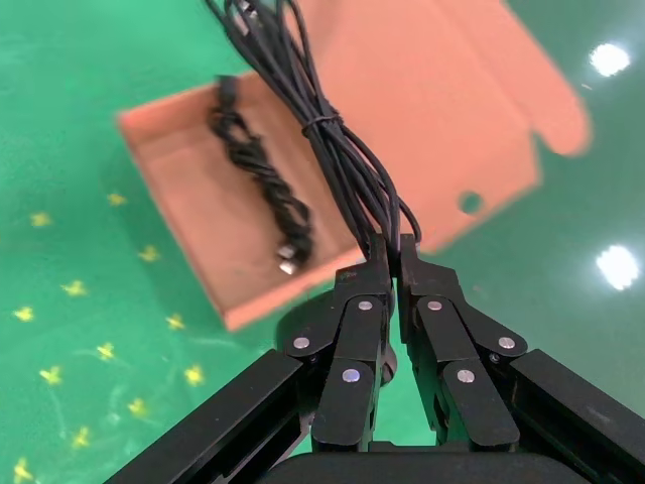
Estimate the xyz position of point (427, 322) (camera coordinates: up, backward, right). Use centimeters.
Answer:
(-2.0, -10.6, 2.6)

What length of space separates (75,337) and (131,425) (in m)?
0.087

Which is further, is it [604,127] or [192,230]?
[604,127]

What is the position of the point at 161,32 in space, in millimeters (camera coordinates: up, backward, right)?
(239, -522, -182)

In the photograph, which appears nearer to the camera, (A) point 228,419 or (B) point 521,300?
(A) point 228,419

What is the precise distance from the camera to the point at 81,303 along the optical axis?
0.396 m

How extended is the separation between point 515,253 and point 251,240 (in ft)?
1.054

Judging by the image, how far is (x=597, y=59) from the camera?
0.725 meters

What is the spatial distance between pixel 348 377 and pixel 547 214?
56.6 cm

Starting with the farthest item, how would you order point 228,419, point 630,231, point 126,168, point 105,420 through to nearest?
point 630,231 → point 126,168 → point 105,420 → point 228,419

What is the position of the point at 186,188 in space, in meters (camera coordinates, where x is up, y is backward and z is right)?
(0.053, -0.448, -0.132)

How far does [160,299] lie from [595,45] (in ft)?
2.672

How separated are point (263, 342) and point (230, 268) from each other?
0.076 m

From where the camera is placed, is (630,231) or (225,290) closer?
(225,290)

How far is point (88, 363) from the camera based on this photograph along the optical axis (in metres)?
0.379

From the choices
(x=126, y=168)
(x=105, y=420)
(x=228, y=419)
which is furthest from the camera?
(x=126, y=168)

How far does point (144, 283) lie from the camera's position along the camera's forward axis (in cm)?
41.3

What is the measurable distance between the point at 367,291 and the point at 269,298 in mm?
298

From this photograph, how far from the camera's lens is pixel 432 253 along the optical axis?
49.7 cm

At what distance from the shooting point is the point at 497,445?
0.070 metres

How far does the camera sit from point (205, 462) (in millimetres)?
74

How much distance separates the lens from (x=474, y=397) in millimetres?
80

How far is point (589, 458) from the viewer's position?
0.075 m
